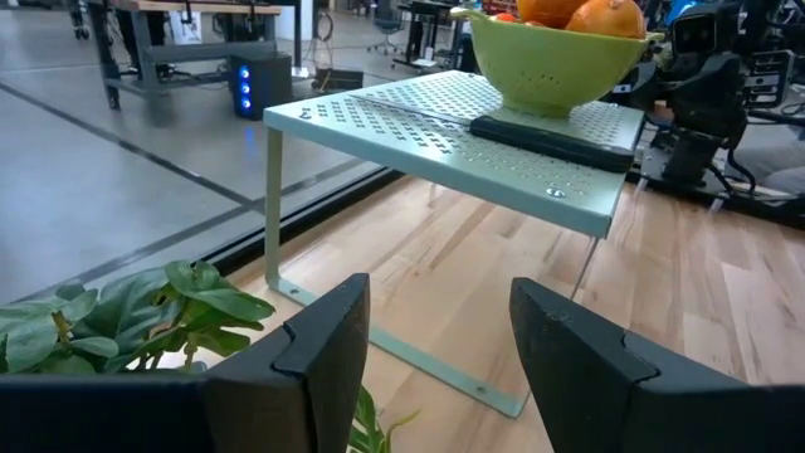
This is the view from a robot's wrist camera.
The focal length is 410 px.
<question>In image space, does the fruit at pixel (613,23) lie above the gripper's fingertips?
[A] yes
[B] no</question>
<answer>A</answer>
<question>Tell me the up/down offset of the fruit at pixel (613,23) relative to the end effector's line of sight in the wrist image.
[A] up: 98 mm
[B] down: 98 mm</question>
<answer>A</answer>
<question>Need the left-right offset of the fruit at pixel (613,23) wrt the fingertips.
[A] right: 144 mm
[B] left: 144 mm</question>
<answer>A</answer>
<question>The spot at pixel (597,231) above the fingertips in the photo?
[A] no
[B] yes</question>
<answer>B</answer>
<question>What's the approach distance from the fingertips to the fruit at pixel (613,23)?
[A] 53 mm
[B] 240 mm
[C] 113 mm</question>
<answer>B</answer>
